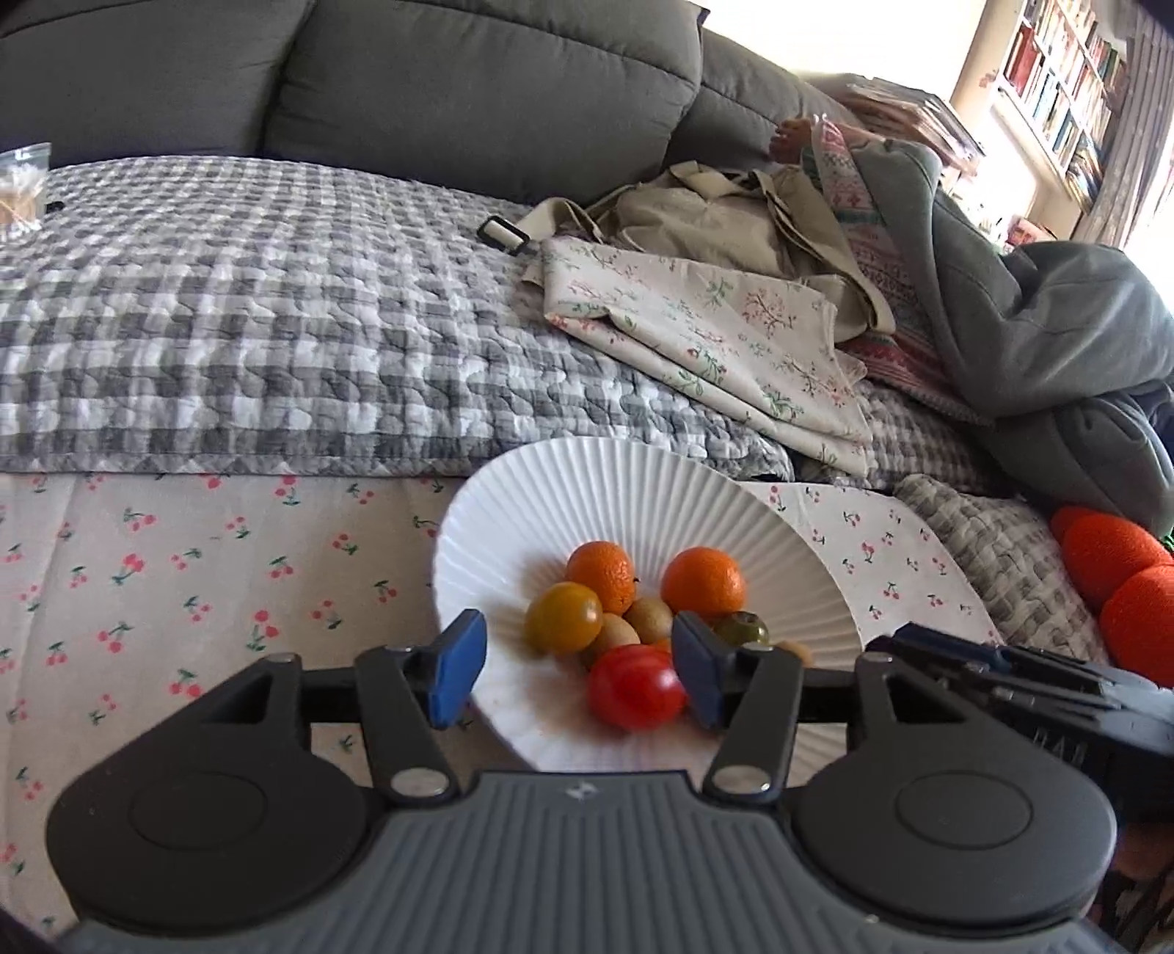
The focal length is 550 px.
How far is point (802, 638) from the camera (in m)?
0.264
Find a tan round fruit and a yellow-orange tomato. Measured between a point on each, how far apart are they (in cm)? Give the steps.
Tan round fruit: at (650, 614), depth ~ 24.5 cm
Yellow-orange tomato: at (564, 621), depth ~ 20.9 cm
Gap across the image ~ 3.9 cm
Depth gap = 24.5 - 20.9 = 3.6 cm
Straight-line distance = sqrt(gap across the image**2 + depth gap**2) = sqrt(3.9**2 + 3.6**2) = 5.3 cm
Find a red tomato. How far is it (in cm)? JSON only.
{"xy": [633, 687], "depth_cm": 19.1}
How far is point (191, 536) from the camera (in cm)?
21.0
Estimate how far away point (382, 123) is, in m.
0.547
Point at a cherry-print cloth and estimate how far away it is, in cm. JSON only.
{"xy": [140, 591], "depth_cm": 18.1}
